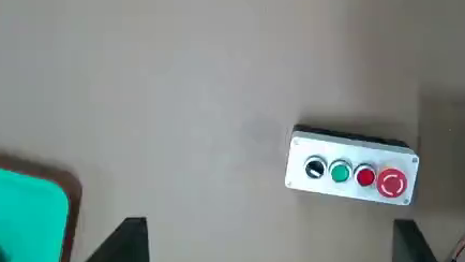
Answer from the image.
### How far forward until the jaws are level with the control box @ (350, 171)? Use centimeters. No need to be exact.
38 cm

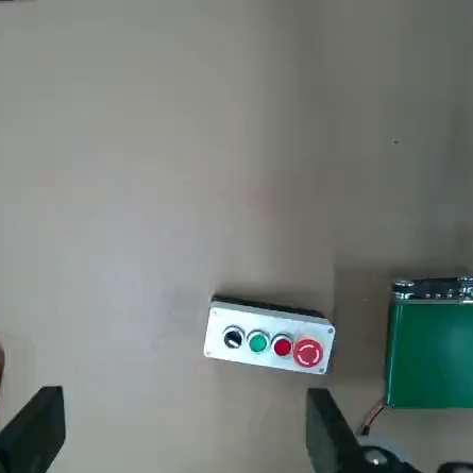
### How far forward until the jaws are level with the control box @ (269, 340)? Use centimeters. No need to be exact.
39 cm

